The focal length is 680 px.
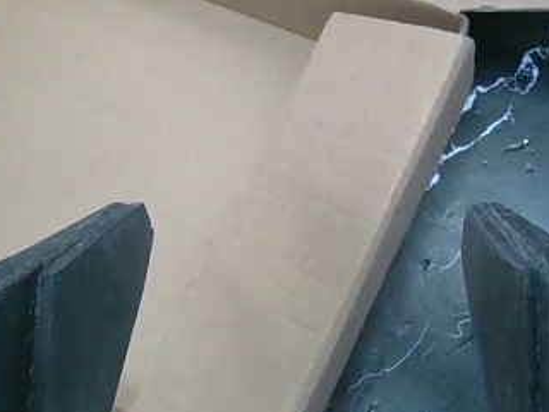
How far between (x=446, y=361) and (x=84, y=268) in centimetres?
18.0

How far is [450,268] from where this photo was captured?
0.866 feet

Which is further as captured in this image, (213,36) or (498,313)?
(213,36)

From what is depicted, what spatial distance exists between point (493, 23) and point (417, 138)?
9.7cm

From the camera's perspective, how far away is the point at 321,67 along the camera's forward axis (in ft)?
0.798

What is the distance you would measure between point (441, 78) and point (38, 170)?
0.658ft

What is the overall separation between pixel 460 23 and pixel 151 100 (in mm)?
153

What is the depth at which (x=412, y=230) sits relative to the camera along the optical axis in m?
0.271

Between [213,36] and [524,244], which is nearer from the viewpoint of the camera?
[524,244]

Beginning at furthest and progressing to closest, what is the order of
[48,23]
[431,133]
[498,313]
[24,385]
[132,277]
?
[48,23]
[431,133]
[132,277]
[498,313]
[24,385]

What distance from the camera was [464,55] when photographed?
21.7 centimetres

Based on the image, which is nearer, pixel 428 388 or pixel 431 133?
pixel 431 133

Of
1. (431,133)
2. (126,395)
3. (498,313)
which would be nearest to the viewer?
(498,313)

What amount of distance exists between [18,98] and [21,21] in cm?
4.3

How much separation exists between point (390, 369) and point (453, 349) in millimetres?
26

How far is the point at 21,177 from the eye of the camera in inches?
12.93

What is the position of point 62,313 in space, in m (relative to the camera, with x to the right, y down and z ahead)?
(-0.031, 0.015, 0.104)

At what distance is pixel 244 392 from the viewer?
219 mm

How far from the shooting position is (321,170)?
0.751 feet

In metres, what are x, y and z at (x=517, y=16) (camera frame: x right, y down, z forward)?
(0.104, -0.081, 0.276)

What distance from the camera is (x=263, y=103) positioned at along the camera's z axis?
299 millimetres

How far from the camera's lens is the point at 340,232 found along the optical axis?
8.58 inches

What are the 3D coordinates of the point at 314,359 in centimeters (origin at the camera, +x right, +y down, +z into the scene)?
(1.3, 4.6, 21.1)
